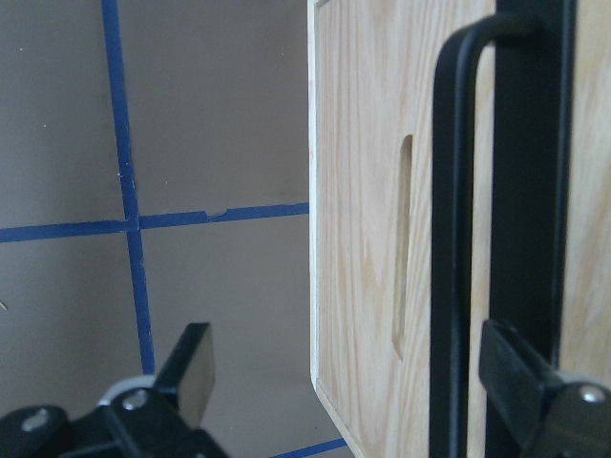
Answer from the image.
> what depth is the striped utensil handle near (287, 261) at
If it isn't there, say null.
null
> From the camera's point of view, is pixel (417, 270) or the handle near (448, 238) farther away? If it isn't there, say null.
Pixel (417, 270).
